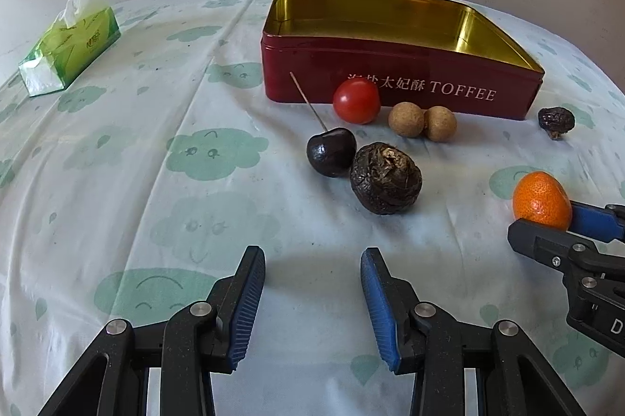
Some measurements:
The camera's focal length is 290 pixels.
Copying the photo's arrangement of the dark cherry located at 332,150 and the green tissue pack located at 86,28 onto a shelf, which side would the dark cherry located at 332,150 occupy, left or right?
right
Suppose the frame were flipped horizontally; would the dark cherry located at 332,150 then be leftward of the green tissue pack located at 86,28?
yes
